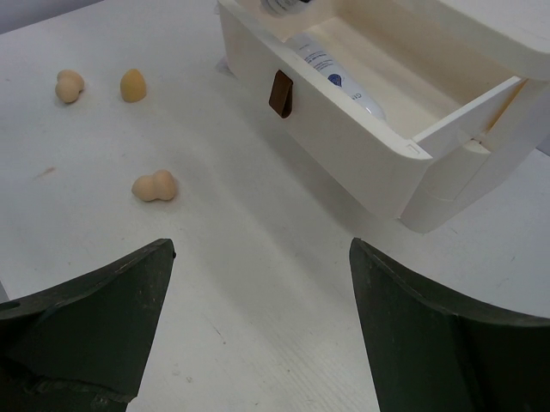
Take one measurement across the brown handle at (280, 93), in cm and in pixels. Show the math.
True span: about 3.7 cm
Opposite edges: (280, 116), (281, 71)
Span in pixels = sqrt((281 - 280)^2 + (116 - 71)^2) = 45 px
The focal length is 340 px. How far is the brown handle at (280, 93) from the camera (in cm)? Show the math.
Depth = focal length * true span / span in pixels = 340 * 3.7 / 45 = 28.0 cm
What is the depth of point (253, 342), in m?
0.356
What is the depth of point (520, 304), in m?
0.384
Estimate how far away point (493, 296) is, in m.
0.389
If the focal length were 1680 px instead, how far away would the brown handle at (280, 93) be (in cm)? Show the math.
Depth = focal length * true span / span in pixels = 1680 * 3.7 / 45 = 138.1 cm
